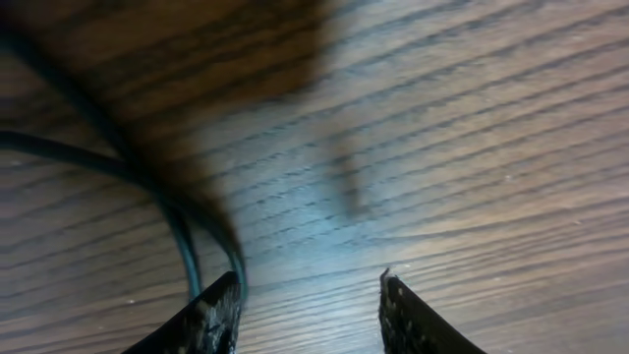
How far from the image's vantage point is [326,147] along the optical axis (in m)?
0.09

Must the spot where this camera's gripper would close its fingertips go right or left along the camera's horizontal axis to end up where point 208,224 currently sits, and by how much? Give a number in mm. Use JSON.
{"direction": "left", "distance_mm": 32}

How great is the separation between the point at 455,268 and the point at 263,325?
3.23 inches

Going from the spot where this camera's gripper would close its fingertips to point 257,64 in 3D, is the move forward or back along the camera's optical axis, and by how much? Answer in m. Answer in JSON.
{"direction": "back", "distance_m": 0.020}

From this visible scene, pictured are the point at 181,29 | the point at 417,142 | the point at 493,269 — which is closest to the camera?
the point at 181,29

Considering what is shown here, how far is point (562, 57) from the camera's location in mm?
86

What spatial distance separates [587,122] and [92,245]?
0.16 meters

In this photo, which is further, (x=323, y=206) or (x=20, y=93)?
(x=323, y=206)

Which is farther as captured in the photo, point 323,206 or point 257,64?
point 323,206

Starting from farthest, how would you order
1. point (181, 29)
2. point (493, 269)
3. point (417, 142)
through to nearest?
point (493, 269) → point (417, 142) → point (181, 29)

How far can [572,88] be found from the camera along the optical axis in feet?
0.30

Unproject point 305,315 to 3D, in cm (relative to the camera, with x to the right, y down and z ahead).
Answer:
(-0.4, 5.7, 13.1)

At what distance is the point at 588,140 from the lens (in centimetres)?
10.2

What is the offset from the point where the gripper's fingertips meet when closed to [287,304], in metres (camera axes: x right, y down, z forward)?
(-0.010, 0.016, 0.031)

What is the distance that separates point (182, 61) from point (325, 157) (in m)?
0.04

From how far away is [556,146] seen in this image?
10.2cm

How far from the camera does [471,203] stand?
0.362 feet

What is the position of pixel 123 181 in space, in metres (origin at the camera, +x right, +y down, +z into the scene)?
(-0.053, 0.001, 0.087)

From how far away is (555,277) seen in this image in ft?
0.47

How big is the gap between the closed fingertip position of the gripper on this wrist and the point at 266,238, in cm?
2.3

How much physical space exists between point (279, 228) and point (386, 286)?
38 mm

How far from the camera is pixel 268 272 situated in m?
0.12

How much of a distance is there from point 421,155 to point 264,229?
0.178 ft

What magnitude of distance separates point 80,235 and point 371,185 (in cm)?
8.9

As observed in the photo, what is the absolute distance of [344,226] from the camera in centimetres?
10.8

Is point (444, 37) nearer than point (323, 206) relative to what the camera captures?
Yes

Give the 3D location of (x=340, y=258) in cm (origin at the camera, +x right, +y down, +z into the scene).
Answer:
(0.9, 2.9, 11.6)
